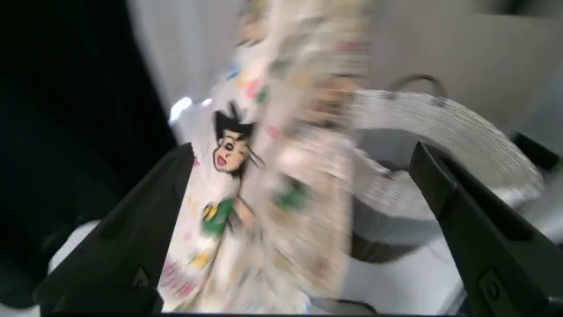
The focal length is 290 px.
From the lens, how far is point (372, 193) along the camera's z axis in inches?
25.88

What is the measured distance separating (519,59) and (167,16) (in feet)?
4.398

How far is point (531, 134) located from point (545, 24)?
517 millimetres

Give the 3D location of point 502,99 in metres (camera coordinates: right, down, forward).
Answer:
(0.928, -0.257, 1.165)

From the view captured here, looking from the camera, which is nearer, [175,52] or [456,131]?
[456,131]

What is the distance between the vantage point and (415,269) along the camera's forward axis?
928 millimetres

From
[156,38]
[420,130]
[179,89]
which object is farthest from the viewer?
[179,89]

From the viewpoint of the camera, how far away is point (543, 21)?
1011 millimetres

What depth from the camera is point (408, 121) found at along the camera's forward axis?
33.51 inches

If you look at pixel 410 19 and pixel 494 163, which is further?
pixel 410 19

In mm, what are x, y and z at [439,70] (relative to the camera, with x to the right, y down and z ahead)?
(744, -421, 1306)

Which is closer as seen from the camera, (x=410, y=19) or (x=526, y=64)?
(x=526, y=64)

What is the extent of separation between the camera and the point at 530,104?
110.6 centimetres

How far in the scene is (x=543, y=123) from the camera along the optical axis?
49.47 inches

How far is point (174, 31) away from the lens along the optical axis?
1085 millimetres

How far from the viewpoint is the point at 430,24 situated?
50.23 inches

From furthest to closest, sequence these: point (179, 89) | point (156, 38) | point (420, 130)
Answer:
point (179, 89) > point (156, 38) > point (420, 130)

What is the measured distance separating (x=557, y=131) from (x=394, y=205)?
3.753 ft

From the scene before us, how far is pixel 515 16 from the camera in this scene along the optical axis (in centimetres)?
106.0

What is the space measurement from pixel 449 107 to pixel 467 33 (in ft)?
2.157

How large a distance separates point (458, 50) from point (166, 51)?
48.31 inches

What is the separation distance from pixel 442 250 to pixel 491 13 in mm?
940

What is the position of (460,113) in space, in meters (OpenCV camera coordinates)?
(0.492, -0.130, 0.764)
